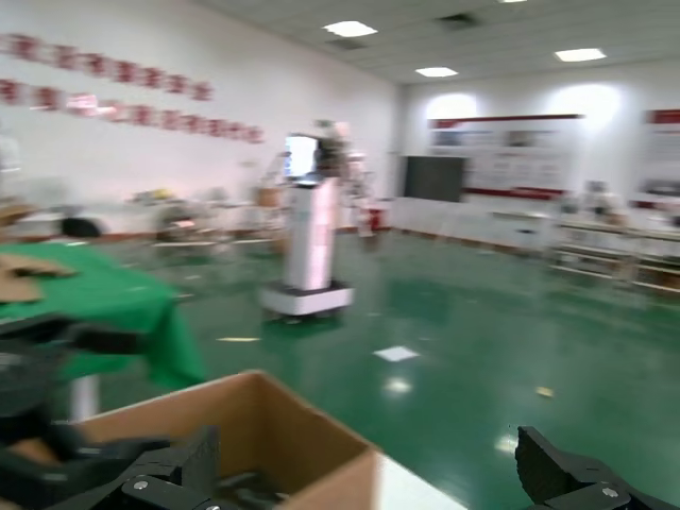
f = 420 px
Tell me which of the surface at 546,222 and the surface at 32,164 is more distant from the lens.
The surface at 546,222
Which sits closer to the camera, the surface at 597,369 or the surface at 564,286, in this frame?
The surface at 597,369
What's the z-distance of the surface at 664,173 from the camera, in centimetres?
520 cm
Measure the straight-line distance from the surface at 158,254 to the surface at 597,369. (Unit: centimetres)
473 cm
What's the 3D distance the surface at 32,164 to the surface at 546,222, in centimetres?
659 cm
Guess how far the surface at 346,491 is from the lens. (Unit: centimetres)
42 cm
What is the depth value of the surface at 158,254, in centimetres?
516 cm
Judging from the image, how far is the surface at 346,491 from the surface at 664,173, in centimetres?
641 cm
